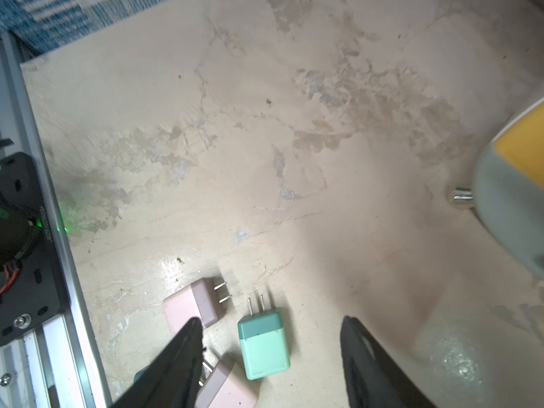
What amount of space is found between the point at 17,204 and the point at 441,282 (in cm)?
47.9

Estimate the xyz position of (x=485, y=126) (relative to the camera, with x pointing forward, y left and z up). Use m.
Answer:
(0.287, -0.271, 0.091)

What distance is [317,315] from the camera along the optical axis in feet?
0.773

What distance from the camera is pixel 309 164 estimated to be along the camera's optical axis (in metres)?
0.281

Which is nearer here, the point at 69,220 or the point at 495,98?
the point at 69,220

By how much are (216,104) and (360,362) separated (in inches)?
12.17

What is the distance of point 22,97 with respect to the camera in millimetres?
324

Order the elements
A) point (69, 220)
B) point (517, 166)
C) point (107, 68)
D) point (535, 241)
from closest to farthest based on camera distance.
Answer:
1. point (517, 166)
2. point (535, 241)
3. point (69, 220)
4. point (107, 68)

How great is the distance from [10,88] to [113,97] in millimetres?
153

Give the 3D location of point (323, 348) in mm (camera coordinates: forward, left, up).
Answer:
(227, -51, -133)

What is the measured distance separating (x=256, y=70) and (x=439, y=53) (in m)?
0.261

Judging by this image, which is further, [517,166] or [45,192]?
[45,192]

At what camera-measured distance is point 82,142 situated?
30.2 centimetres

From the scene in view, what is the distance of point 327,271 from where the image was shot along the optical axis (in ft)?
0.809

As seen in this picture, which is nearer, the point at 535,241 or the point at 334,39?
the point at 535,241

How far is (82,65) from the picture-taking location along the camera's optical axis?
33.6 cm

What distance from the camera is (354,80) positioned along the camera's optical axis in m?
0.312

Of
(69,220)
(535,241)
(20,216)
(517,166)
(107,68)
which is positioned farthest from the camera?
(107,68)

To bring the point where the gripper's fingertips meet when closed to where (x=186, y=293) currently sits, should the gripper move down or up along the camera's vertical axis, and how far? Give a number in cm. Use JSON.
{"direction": "down", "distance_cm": 3.0}

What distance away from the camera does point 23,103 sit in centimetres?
32.1

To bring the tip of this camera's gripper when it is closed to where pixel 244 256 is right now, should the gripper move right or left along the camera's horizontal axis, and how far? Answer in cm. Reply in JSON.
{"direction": "left", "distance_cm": 3.1}

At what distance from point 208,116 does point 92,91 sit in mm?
174

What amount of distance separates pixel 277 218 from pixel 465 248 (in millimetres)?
206

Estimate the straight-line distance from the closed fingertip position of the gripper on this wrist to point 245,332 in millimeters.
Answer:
131

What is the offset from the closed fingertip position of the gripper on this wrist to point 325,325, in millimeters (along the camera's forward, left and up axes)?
(137, -53, -65)

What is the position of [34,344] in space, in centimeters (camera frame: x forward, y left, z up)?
(23.7, 24.3, -13.4)

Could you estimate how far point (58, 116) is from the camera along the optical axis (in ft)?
1.030
